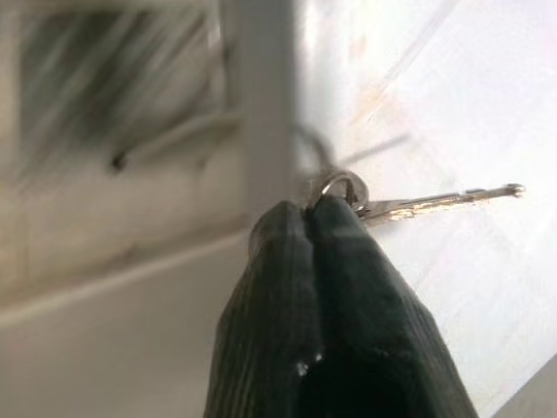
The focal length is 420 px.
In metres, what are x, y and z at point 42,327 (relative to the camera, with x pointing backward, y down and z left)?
(-0.754, 0.217, 0.430)

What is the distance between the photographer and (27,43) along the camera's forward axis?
748 millimetres

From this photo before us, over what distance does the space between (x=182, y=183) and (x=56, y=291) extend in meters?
0.346

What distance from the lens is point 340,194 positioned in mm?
109

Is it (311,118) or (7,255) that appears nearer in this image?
(311,118)

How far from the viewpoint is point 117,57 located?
810 mm

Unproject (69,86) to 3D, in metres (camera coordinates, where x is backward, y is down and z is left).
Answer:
(-0.785, -0.237, 0.406)

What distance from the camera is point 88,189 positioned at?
850mm

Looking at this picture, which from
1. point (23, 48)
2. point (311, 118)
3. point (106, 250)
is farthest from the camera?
point (106, 250)

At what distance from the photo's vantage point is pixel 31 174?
78.9cm

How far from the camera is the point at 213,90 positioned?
0.934 metres

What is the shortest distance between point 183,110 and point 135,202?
0.755 feet

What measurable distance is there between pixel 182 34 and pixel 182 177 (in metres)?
0.315

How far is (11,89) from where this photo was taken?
2.457 ft

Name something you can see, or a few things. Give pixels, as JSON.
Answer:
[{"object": "silver key", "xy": [444, 201]}, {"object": "small key ring", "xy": [340, 188]}]

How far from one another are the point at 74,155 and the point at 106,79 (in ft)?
0.543

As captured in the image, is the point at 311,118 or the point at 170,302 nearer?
the point at 311,118

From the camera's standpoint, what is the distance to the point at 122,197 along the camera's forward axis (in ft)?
2.934
